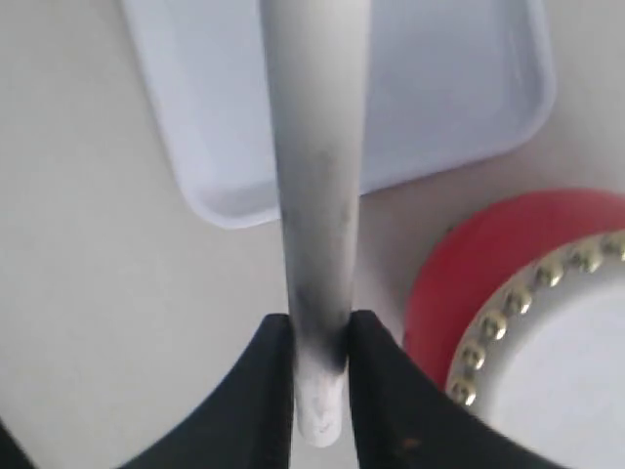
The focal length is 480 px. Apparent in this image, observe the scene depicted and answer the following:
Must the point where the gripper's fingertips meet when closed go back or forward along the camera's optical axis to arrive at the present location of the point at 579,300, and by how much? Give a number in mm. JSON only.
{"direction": "forward", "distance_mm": 43}

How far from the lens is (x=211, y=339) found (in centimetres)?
28.2

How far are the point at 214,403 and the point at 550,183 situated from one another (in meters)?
0.228

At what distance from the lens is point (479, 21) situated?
9.57 inches

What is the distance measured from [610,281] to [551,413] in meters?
0.049

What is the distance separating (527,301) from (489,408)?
0.039 meters

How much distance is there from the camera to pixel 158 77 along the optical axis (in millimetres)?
260

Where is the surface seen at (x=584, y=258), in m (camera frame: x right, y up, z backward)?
(0.090, -0.014, -0.161)

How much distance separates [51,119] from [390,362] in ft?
0.823

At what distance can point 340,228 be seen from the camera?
95mm

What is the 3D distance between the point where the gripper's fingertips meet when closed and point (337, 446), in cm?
19.9

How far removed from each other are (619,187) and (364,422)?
22.4cm

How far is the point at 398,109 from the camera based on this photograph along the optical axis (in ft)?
0.827

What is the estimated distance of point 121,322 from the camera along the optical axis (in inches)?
11.21

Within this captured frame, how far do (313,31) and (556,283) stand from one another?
0.434 feet

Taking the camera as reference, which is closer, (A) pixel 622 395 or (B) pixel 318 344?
(B) pixel 318 344

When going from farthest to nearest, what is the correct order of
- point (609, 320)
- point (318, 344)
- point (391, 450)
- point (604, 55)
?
point (604, 55) → point (609, 320) → point (318, 344) → point (391, 450)

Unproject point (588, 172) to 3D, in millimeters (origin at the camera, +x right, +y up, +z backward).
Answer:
(143, 23, -250)

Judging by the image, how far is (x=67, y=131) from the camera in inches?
10.55

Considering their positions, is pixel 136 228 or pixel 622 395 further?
pixel 136 228

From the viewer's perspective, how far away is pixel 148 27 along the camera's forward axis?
0.256m

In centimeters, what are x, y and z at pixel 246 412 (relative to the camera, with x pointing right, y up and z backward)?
(-1.0, -3.0, -7.5)

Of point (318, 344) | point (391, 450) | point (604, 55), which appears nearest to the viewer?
point (391, 450)

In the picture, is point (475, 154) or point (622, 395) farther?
point (475, 154)

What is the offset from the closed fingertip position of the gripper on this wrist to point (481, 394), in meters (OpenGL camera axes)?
(0.057, -0.027, -0.046)

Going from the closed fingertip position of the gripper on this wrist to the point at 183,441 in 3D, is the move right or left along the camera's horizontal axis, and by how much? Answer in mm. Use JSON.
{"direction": "left", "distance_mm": 19}

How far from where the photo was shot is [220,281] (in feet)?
0.904
